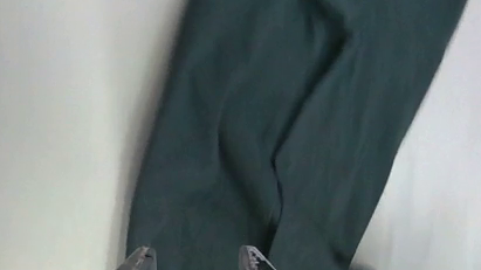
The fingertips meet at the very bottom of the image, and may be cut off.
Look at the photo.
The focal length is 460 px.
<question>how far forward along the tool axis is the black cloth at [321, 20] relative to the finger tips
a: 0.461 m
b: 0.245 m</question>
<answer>b</answer>
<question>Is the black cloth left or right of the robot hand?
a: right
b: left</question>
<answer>a</answer>
